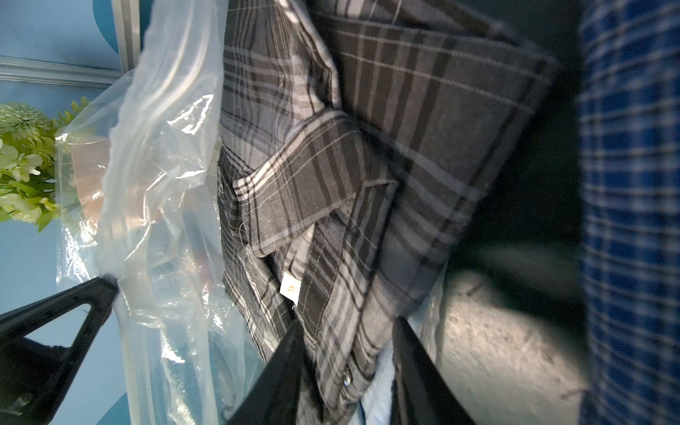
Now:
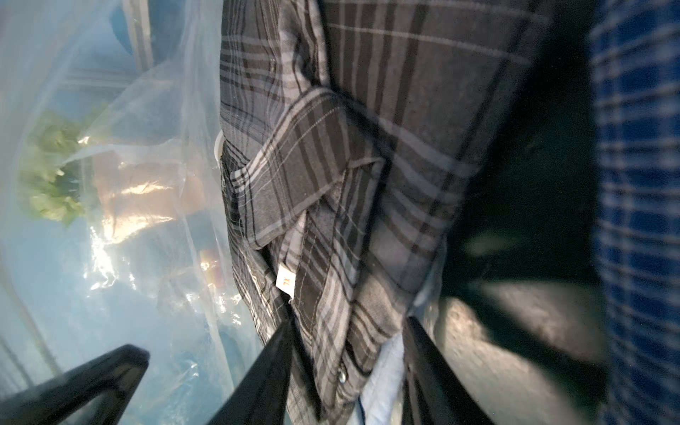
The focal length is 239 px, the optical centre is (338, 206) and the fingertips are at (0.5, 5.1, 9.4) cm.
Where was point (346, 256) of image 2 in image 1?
[356, 267]
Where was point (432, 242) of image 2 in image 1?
[441, 255]
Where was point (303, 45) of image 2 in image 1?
[316, 69]
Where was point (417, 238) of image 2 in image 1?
[427, 251]
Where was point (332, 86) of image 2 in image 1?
[344, 108]
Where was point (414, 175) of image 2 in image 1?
[427, 195]
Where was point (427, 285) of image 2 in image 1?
[431, 294]
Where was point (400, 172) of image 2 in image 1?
[414, 192]
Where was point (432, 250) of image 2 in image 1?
[440, 262]
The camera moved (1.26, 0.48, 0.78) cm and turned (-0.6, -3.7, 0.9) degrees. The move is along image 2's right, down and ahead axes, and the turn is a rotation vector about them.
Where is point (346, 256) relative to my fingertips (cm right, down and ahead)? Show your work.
Match in image 1: (356, 267)
Lens distortion: small
Corrected for the turn = (356, 267) rotated by (0.6, 3.7, -0.9) degrees = (372, 264)
Disparity in x = 372 - 346 = 26 px
Pixels from centre = 372 - 338 = 34 px
Depth = (focal length * move right - pixels from centre * move ahead) / disparity = (239 * 1.26 - 34 * 0.78) / 26 = (301.14 - 26.52) / 26 = 274.62 / 26 = 10.6 cm
Right of the camera = (x - centre x) * depth / focal length = (346 - 338) * 10.6 / 239 = 0.4 cm
Down from the camera = (y - centre y) * depth / focal length = (256 - 206) * 10.6 / 239 = 2.2 cm
From the fingertips = (right, down, depth) - fingertips = (0.4, 2.2, 10.6) - (0.5, 5.1, 9.4) = (-0.1, -2.9, 1.2) cm
Between the fingers? no
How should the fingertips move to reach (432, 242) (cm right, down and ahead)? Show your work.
Match in image 1: (441, 255)
Lens distortion: small
Corrected for the turn = (441, 255) rotated by (0.6, 3.7, -0.9) degrees = (460, 252)
Disparity in x = 460 - 432 = 28 px
Pixels from centre = 460 - 338 = 122 px
Depth = (focal length * move right - pixels from centre * move ahead) / disparity = (239 * 1.26 - 122 * 0.78) / 28 = (301.14 - 95.16) / 28 = 205.98 / 28 = 7.4 cm
Right of the camera = (x - centre x) * depth / focal length = (432 - 338) * 7.4 / 239 = 2.9 cm
Down from the camera = (y - centre y) * depth / focal length = (242 - 206) * 7.4 / 239 = 1.1 cm
From the fingertips = (right, down, depth) - fingertips = (2.9, 1.1, 7.4) - (0.5, 5.1, 9.4) = (2.4, -4.0, -2.0) cm
Between the fingers? no
